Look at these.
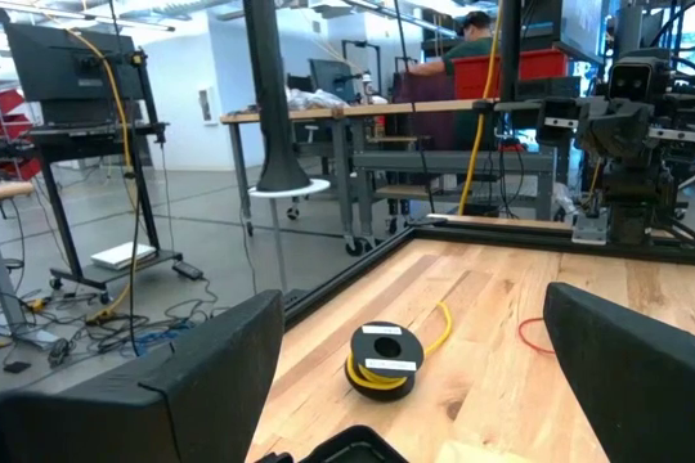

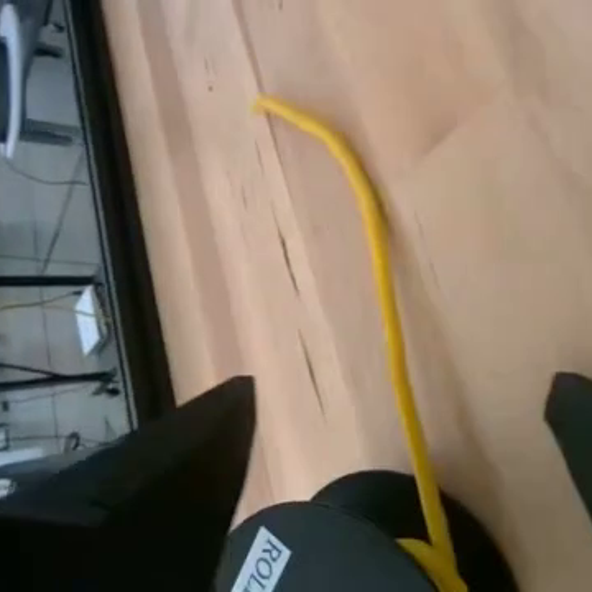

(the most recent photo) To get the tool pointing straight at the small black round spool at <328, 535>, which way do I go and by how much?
left: 0.7 inches and down: 1.0 inches

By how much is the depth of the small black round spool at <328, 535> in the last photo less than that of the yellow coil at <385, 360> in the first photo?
10.2 inches

